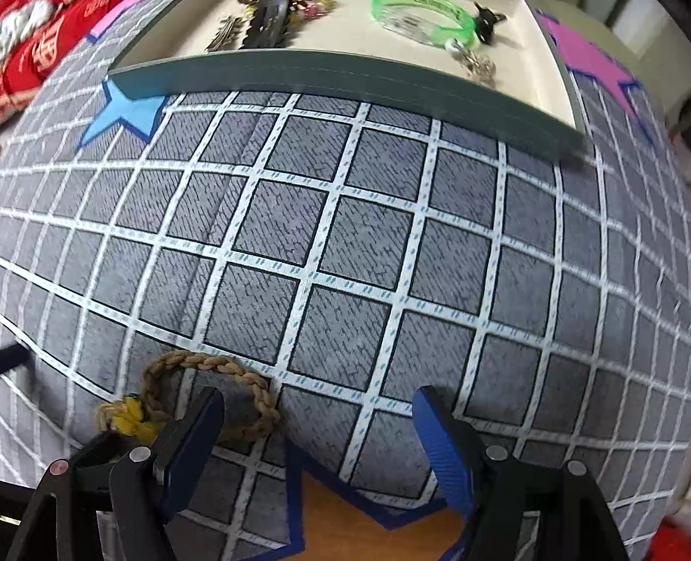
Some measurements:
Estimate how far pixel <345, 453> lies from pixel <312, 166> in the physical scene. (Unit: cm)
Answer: about 12.3 cm
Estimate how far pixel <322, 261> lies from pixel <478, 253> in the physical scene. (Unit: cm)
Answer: about 6.7 cm
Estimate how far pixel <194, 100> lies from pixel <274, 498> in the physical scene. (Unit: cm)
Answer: about 21.3 cm
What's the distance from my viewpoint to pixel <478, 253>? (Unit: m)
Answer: about 0.125 m
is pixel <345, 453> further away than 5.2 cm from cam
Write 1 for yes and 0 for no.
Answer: 1
